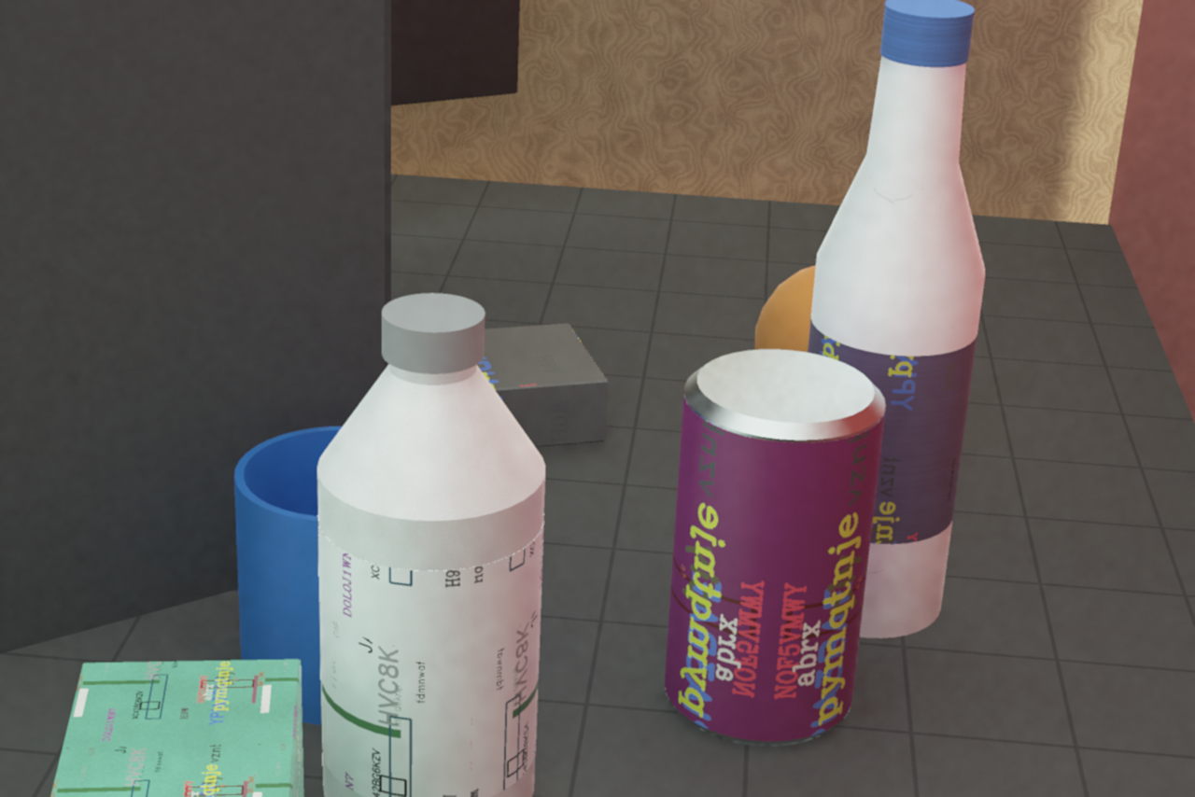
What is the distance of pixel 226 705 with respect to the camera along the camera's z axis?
1.847ft

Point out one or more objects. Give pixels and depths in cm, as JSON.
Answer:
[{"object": "can", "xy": [771, 544], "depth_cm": 64.2}]

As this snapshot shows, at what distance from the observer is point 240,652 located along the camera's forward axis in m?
0.72

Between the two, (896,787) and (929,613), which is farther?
(929,613)

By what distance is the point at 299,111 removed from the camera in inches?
27.47

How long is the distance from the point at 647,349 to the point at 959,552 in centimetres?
23.0

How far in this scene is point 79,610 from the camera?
0.72 metres

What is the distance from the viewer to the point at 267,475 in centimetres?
69.9

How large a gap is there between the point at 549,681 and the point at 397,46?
465 mm

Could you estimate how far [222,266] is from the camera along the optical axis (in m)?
0.70

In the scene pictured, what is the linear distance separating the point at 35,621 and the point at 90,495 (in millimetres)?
51

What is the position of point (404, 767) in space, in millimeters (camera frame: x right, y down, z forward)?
(-59, 112, 610)

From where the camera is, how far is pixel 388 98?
72.0cm

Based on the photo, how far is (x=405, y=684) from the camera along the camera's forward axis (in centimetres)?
59.7

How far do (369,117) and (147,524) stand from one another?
16.8 cm

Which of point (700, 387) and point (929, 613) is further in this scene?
point (929, 613)

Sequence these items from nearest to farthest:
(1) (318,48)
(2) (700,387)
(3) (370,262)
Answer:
1. (2) (700,387)
2. (1) (318,48)
3. (3) (370,262)

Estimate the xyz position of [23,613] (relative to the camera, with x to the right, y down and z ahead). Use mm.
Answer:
(-204, 76, 711)
